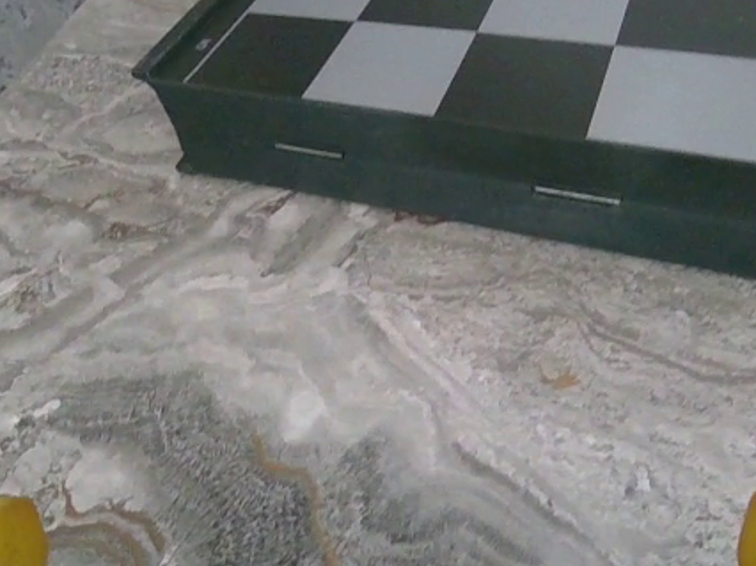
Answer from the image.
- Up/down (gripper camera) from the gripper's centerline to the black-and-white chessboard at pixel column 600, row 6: Up
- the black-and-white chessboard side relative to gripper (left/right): Right
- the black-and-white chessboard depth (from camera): 20.5 centimeters
